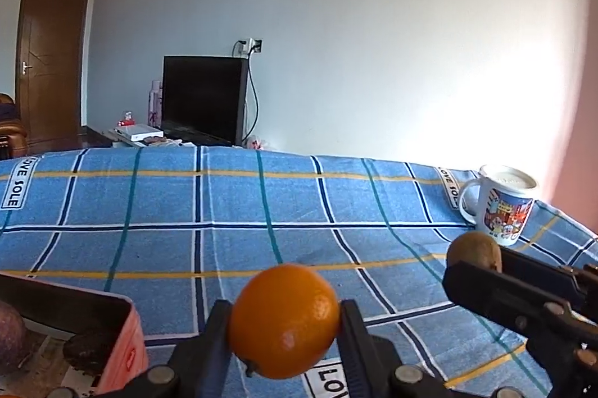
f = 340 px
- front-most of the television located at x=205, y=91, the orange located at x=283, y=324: orange
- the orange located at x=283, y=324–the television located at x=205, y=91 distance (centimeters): 181.7
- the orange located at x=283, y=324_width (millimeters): 33
